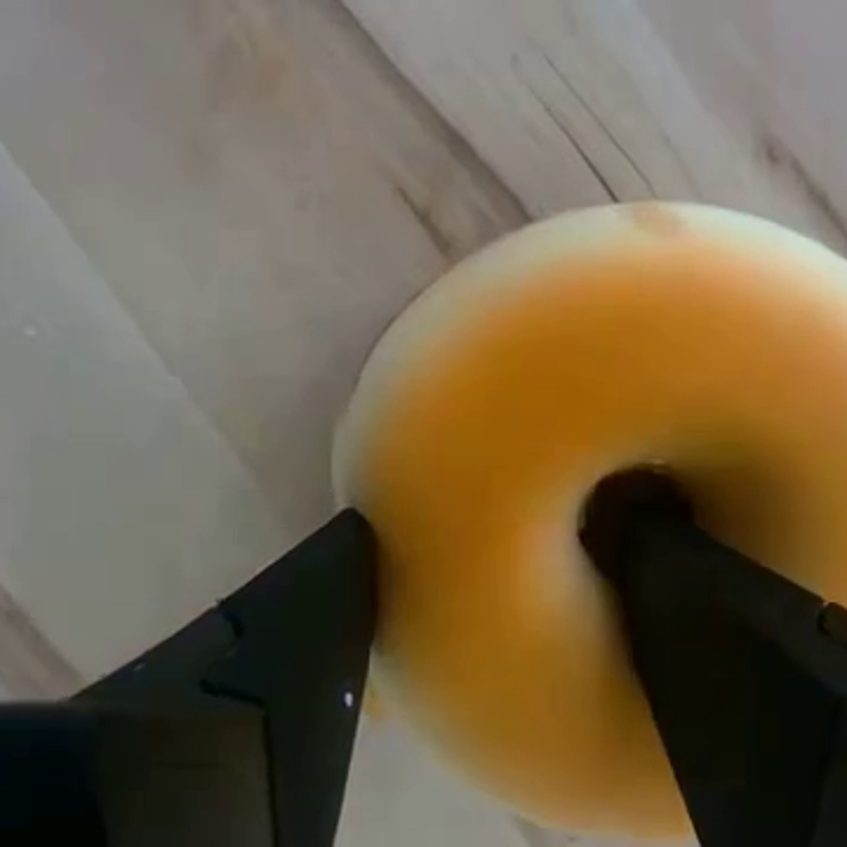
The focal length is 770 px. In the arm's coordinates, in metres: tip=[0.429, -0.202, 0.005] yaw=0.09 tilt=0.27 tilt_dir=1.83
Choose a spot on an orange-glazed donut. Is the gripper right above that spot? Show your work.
Orange-glazed donut: at (681, 474)
Spot straight below the gripper: (513, 547)
Offset right in the picture ≈ 0.020 m
Offset up in the picture ≈ 0.013 m
Picture right, in the arm's axes = (cos(yaw), sin(yaw)) = (cos(0.09), sin(0.09)) = (0.996, 0.090)
Picture up, in the arm's axes = (-sin(yaw), cos(yaw)) = (-0.090, 0.996)
Move = offset right × picture right + offset up × picture up = 0.020 × (0.996, 0.090) + 0.013 × (-0.090, 0.996) = (0.019, 0.015) m
New position = tip + move = (0.429, -0.202) + (0.019, 0.015) = (0.448, -0.187) m
Length of the move = √(0.019² + 0.015²) = 0.024 m
Lined up (within 0.02 m)? 0.024 ≥ 0.02, so no
